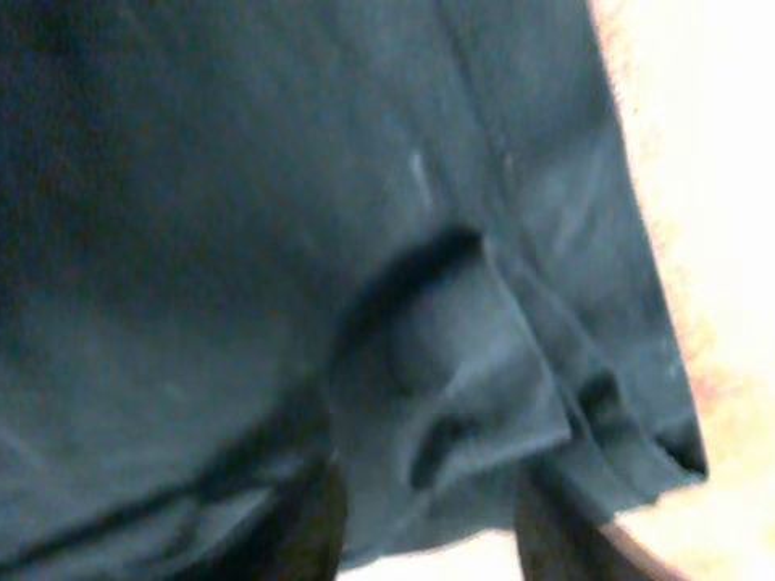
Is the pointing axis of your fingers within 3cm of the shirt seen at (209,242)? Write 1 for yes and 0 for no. 0
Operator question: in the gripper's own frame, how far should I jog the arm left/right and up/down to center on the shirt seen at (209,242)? left 5.3cm and up 2.9cm
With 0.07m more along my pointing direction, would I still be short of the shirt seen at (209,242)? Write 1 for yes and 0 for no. 0
